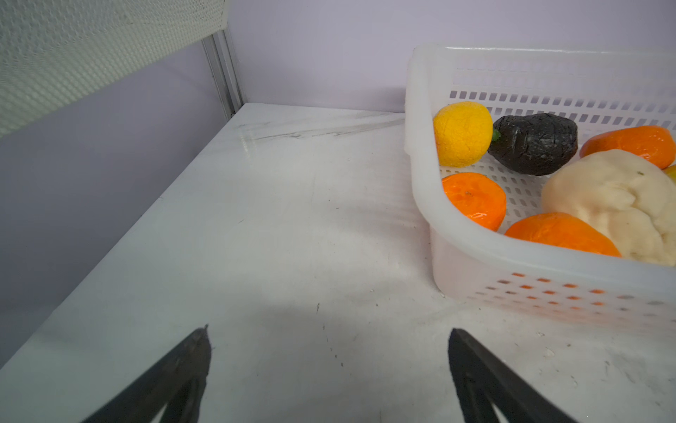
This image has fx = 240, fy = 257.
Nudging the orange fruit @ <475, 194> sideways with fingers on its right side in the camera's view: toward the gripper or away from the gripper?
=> toward the gripper
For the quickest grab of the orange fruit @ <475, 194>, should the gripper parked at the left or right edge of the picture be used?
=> right
